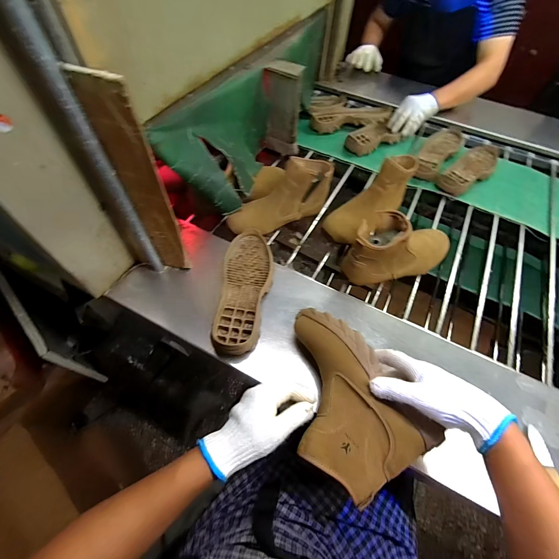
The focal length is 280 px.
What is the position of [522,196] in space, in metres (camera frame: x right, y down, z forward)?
(0.704, -0.241, 0.823)

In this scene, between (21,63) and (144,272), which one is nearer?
(21,63)

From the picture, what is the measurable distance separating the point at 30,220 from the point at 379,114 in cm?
99.1

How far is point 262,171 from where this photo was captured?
73.4 cm

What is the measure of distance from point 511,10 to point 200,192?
1116 mm

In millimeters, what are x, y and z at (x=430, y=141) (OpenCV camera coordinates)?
(481, -439, 903)

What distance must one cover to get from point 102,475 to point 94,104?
1.06 m

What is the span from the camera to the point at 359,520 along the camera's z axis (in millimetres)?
469

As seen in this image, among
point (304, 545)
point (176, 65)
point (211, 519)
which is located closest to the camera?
point (304, 545)

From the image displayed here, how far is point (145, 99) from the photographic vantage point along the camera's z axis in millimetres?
465

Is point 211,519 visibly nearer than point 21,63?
No

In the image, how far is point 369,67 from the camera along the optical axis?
106.5cm

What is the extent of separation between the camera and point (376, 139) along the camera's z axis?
0.90 metres

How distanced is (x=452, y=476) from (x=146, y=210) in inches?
26.59

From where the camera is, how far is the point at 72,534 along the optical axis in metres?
0.30

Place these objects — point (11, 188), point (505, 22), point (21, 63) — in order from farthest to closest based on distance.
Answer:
point (505, 22)
point (11, 188)
point (21, 63)

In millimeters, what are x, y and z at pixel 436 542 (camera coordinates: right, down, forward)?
(505, 847, 914)

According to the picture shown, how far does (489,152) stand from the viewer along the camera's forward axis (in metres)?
0.87

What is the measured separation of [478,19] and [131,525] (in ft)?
4.91

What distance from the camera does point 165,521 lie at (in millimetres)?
331

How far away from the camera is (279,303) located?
1.860 feet

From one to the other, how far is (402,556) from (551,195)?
3.268ft

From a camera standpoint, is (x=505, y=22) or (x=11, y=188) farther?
(x=505, y=22)
